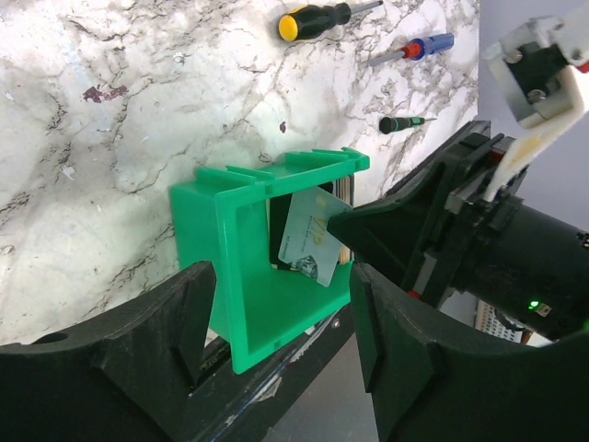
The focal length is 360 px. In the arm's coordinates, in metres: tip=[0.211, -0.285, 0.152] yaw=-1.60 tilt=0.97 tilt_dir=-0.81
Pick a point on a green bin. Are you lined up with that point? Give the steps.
Green bin: at (264, 306)
Where the gripper would land if lowered straight down: (139, 218)
Offset right in the picture ≈ 0.075 m
Offset up in the picture ≈ -0.079 m
Picture right, in the arm's axes = (cos(yaw), sin(yaw)) = (cos(-1.60), sin(-1.60)) = (-0.029, -1.000)
Picture up, in the arm's axes = (-sin(yaw), cos(yaw)) = (1.000, -0.029)
Move = offset right * picture right + offset up * picture up = 0.075 * (-0.029, -1.000) + (-0.079) * (1.000, -0.029) = (-0.081, -0.073) m
New position = tip + move = (0.211, -0.285) + (-0.081, -0.073) = (0.130, -0.358) m
Distance to move = sqrt((-0.081)^2 + (-0.073)^2) = 0.109 m
Lined up (within 0.02 m)? 0.109 >= 0.02, so no
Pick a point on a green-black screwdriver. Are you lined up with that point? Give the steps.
Green-black screwdriver: at (389, 124)
Where the gripper would land if lowered straight down: (139, 218)
Offset right in the picture ≈ 0.289 m
Offset up in the picture ≈ 0.065 m
Picture right, in the arm's axes = (cos(yaw), sin(yaw)) = (cos(-1.60), sin(-1.60)) = (-0.029, -1.000)
Picture up, in the arm's axes = (-sin(yaw), cos(yaw)) = (1.000, -0.029)
Move = offset right * picture right + offset up * picture up = 0.289 * (-0.029, -1.000) + 0.065 * (1.000, -0.029) = (0.057, -0.291) m
New position = tip + move = (0.211, -0.285) + (0.057, -0.291) = (0.268, -0.576) m
Distance to move = sqrt(0.057^2 + (-0.291)^2) = 0.297 m
Lined up (within 0.02 m)? 0.297 >= 0.02, so no
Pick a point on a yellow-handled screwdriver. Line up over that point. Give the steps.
Yellow-handled screwdriver: at (307, 22)
Where the gripper would land if lowered straight down: (139, 218)
Offset right in the picture ≈ 0.132 m
Offset up in the picture ≈ 0.139 m
Picture right, in the arm's axes = (cos(yaw), sin(yaw)) = (cos(-1.60), sin(-1.60)) = (-0.029, -1.000)
Picture up, in the arm's axes = (-sin(yaw), cos(yaw)) = (1.000, -0.029)
Move = offset right * picture right + offset up * picture up = 0.132 * (-0.029, -1.000) + 0.139 * (1.000, -0.029) = (0.135, -0.136) m
New position = tip + move = (0.211, -0.285) + (0.135, -0.136) = (0.346, -0.421) m
Distance to move = sqrt(0.135^2 + (-0.136)^2) = 0.192 m
Lined up already (within 0.02 m)? 0.192 >= 0.02, so no
